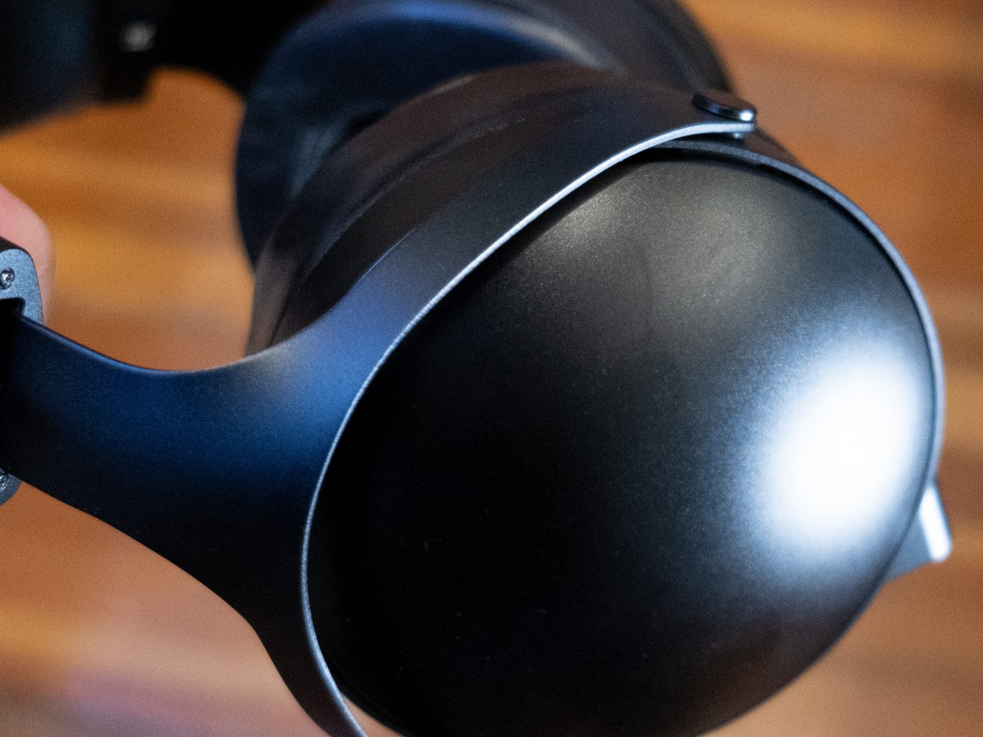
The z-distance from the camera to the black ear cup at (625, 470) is 27.6 cm.
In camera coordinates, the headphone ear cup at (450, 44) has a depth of 38.2 cm.
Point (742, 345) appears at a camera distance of 28.2 cm.
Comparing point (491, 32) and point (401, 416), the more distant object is point (491, 32).
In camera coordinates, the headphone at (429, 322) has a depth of 27.6 cm.
